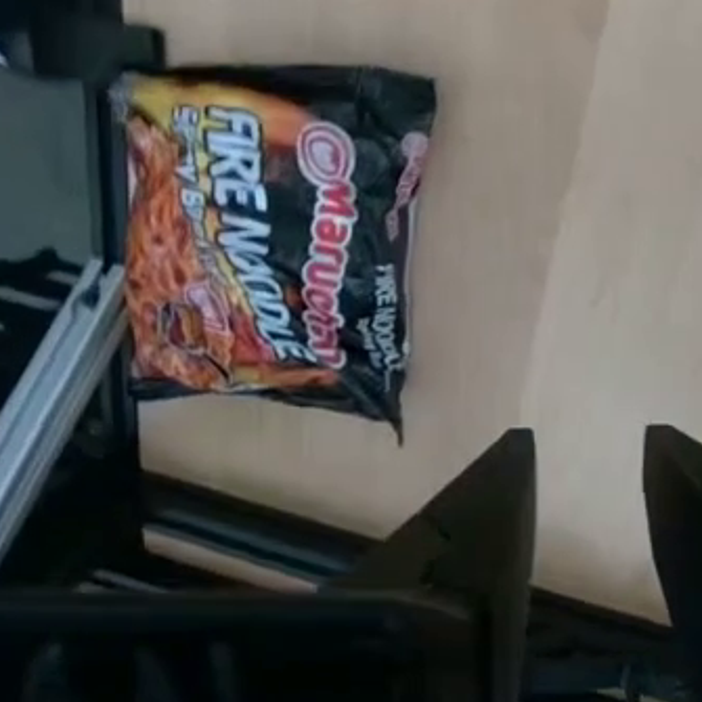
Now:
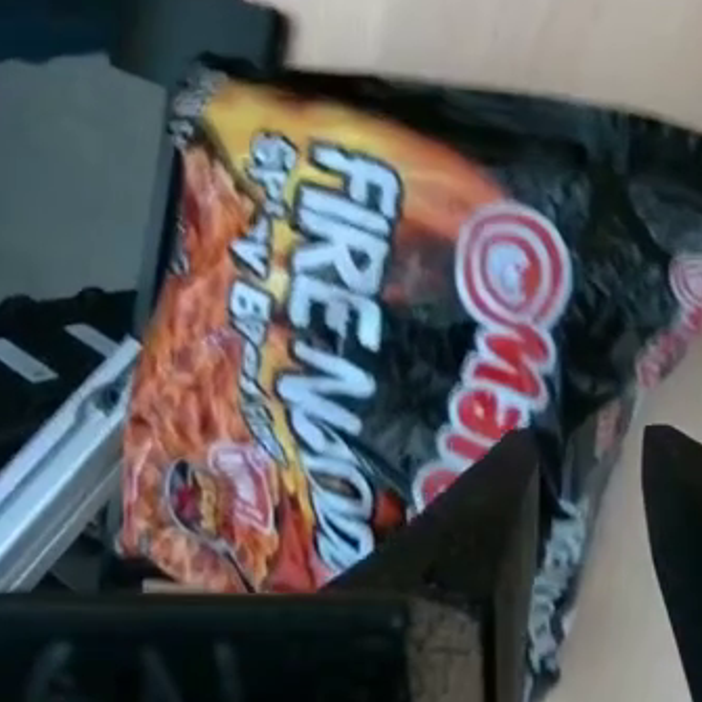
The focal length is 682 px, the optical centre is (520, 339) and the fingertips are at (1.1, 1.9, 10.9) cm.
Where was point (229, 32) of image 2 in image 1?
[126, 45]
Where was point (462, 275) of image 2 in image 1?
[302, 162]
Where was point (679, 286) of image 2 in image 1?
[402, 148]
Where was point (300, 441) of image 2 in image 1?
[236, 268]
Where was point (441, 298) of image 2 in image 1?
[294, 176]
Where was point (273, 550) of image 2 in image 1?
[232, 343]
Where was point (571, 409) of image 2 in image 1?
[372, 219]
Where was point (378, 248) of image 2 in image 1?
[255, 156]
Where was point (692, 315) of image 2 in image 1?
[415, 161]
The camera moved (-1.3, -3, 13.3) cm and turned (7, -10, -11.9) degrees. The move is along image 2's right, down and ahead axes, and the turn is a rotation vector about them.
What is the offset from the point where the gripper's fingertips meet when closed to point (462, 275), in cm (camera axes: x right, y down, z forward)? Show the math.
Match in image 1: (302, 162)
Lens distortion: small
Without the rotation = (302, 162) rotated by (-7, 10, 11.9) degrees = (461, 226)
Parallax in y = 226 - 275 = -49 px
Pixels from centre = 226 - 339 = -113 px
Depth = (focal length * move down - pixels from centre * move ahead) / parallax = (682 * (-3) - (-113) * 13.3) / (-49) = (-2046 - (-1502.9)) / (-49) = -543.1 / (-49) = 11.1 cm
Right of the camera = (x - centre x) * depth / focal length = (462 - 520) * 11.1 / 682 = -0.9 cm
Down from the camera = (y - centre y) * depth / focal length = (275 - 339) * 11.1 / 682 = -1.0 cm
Offset = (right, down, depth) - fingertips = (-0.9, -1.0, 11.1) - (1.1, 1.9, 10.9) = (-2.0, -2.9, 0.2) cm
Would the fingertips close on that exact spot? no
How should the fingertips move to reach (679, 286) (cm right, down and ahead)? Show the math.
Match in image 1: (402, 148)
Lens distortion: small
Without the rotation = (402, 148) rotated by (-7, 10, 11.9) degrees = (555, 229)
Parallax in x = 555 - 679 = -124 px
Pixels from centre = 555 - 520 = 35 px
Depth = (focal length * move right - pixels from centre * move ahead) / parallax = (682 * (-1.3) - 35 * 13.3) / (-124) = (-886.6 - 465.5) / (-124) = -1352.1 / (-124) = 10.9 cm
Right of the camera = (x - centre x) * depth / focal length = (679 - 520) * 10.9 / 682 = 2.5 cm
Down from the camera = (y - centre y) * depth / focal length = (286 - 339) * 10.9 / 682 = -0.8 cm
Offset = (right, down, depth) - fingertips = (2.5, -0.8, 10.9) - (1.1, 1.9, 10.9) = (1.4, -2.7, 0.0) cm
Would the fingertips close on that exact spot? no
